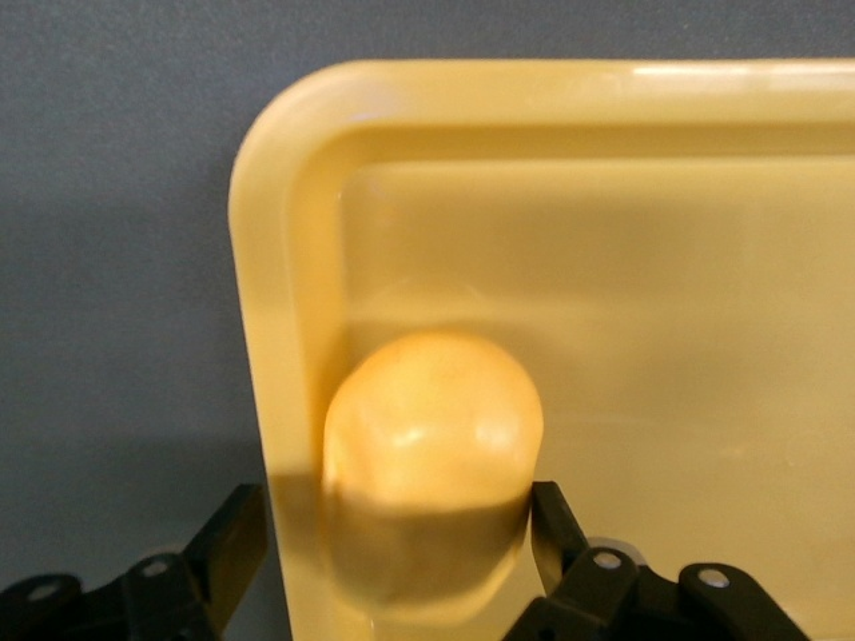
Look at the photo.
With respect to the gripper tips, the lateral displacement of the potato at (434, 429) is 1 cm right.
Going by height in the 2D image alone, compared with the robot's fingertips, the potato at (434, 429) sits higher.
